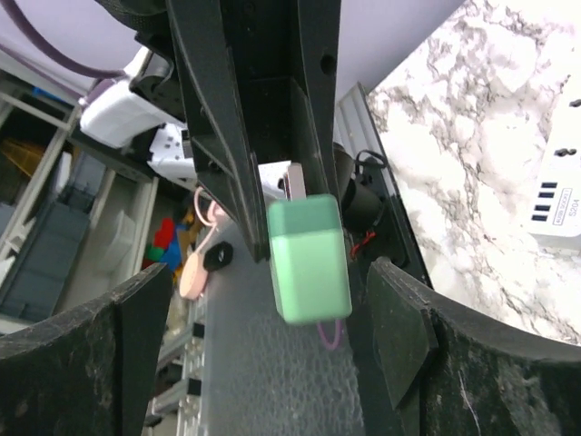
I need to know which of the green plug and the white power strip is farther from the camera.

the white power strip

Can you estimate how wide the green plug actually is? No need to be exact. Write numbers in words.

three centimetres

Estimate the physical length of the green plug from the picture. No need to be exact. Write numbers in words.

five centimetres

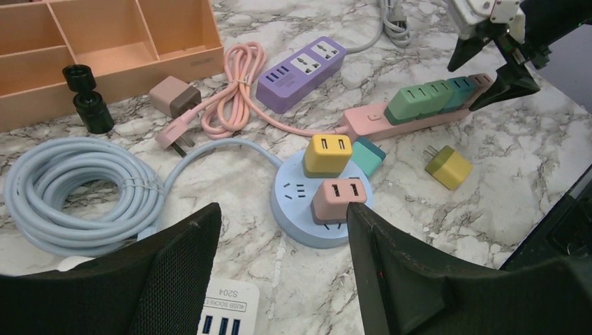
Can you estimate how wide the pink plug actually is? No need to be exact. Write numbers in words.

five centimetres

